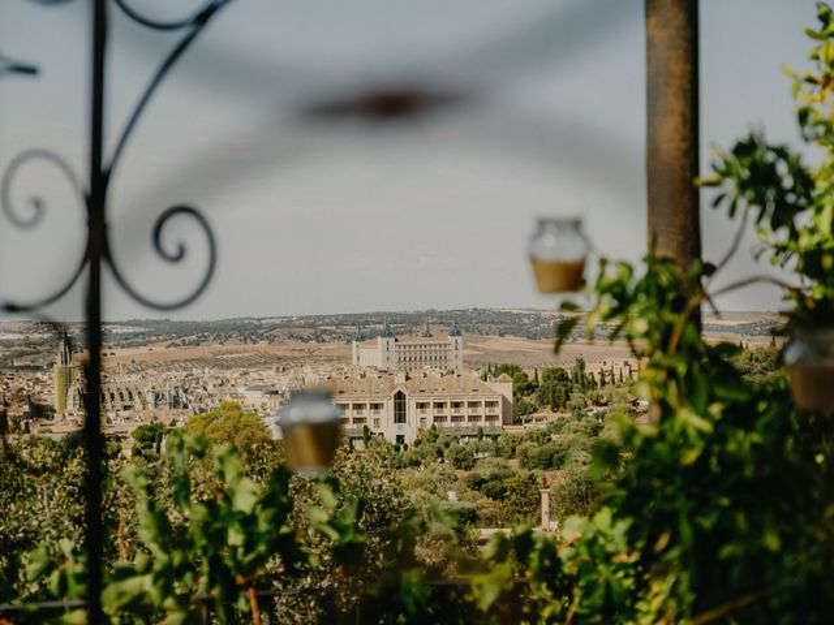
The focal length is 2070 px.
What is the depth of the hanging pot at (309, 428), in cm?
245.3
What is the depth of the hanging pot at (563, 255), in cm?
240.6
